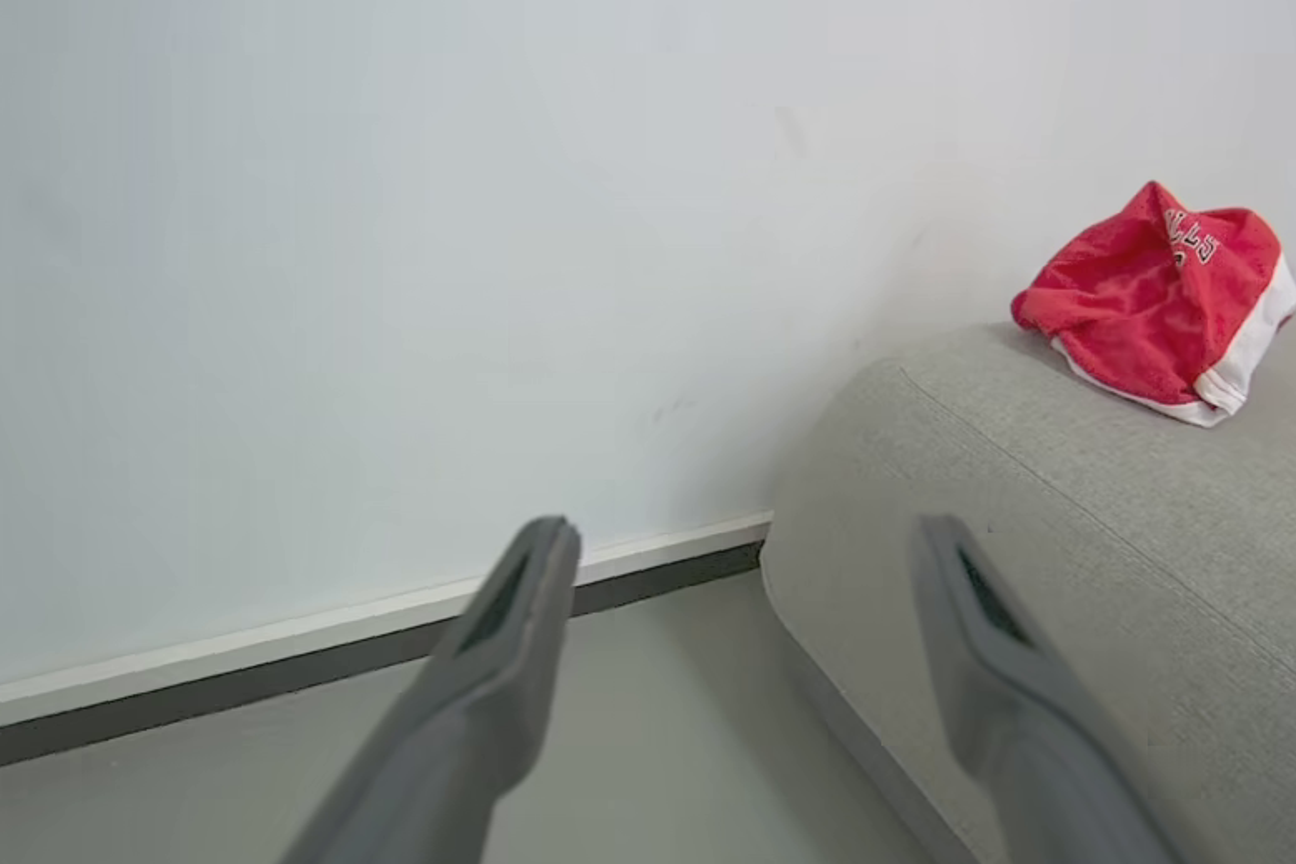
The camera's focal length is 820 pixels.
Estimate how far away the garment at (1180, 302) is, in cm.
52.3
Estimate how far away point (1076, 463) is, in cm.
46.4
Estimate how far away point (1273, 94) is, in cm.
84.2
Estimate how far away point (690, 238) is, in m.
0.574
